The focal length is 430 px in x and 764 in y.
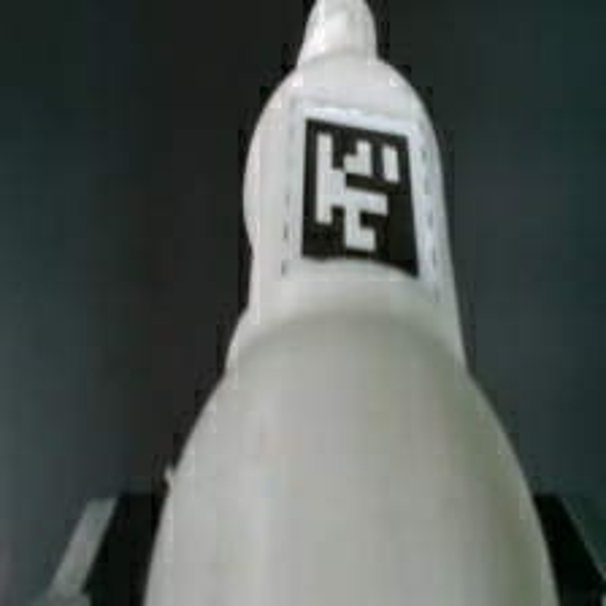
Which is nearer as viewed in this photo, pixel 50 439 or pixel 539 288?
pixel 50 439

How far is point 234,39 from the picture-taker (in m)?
0.223

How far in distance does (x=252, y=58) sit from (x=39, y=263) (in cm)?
11.9

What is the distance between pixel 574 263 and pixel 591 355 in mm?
30

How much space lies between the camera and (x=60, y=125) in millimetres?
210

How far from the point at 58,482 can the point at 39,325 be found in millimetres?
43

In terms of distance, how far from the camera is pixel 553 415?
23.5 centimetres

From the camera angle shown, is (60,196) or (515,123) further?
(515,123)

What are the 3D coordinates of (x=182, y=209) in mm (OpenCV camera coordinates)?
(-63, -25, 215)

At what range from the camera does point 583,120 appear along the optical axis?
24.7 cm

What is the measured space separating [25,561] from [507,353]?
24.8 cm

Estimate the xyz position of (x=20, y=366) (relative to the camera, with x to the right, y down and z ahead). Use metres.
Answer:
(-0.135, 0.018, 0.202)

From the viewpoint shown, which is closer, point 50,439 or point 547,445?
point 50,439

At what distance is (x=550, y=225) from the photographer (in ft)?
0.792

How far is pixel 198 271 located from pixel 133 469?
6.2 cm

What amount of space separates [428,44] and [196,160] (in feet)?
0.432

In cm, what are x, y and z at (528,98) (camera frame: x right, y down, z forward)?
(12.6, -6.4, 24.4)

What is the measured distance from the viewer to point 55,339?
0.204 meters

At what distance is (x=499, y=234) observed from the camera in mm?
237

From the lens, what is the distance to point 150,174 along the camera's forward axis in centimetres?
21.4

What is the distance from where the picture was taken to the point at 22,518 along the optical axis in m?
0.199
